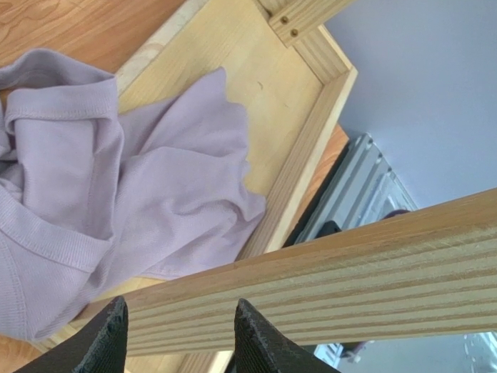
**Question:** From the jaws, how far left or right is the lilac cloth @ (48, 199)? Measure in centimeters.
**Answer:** left by 10.0cm

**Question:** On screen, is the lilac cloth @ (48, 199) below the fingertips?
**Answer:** no

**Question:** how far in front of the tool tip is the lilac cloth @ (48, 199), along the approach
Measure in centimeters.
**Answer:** about 16.6cm

